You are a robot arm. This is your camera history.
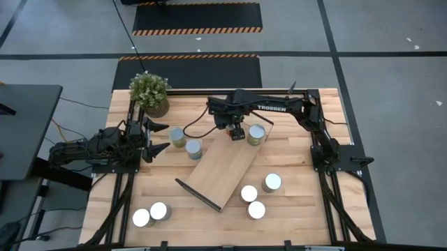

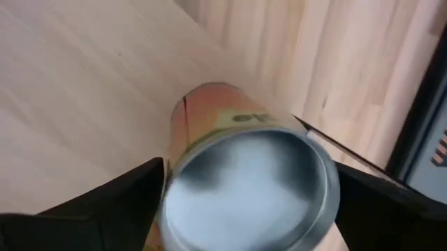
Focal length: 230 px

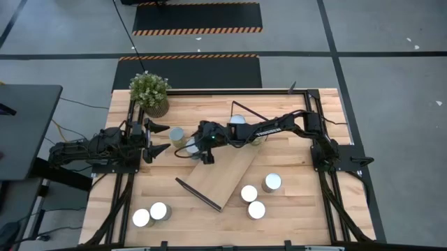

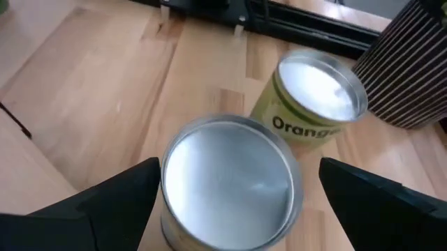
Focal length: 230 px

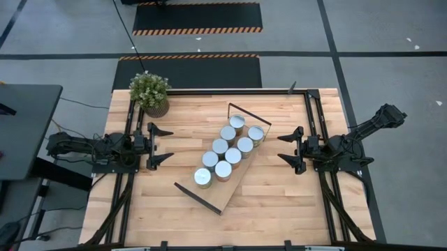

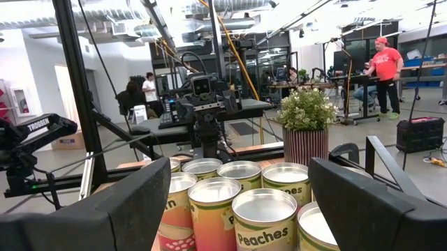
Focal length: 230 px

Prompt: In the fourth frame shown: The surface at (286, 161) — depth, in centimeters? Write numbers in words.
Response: Twelve centimetres.

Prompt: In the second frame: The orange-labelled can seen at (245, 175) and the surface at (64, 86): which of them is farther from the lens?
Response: The surface at (64, 86).

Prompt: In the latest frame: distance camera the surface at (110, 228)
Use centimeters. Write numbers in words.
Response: Six centimetres.

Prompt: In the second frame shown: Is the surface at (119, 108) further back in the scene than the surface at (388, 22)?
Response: Nope.

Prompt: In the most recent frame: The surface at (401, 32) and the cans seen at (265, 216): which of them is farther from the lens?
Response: The surface at (401, 32).

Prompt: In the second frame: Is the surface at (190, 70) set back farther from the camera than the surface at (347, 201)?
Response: Yep.

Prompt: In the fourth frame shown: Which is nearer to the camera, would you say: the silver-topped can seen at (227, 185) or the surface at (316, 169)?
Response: The silver-topped can seen at (227, 185).

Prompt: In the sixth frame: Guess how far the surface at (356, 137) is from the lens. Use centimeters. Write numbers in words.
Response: Three hundred twenty-six centimetres.

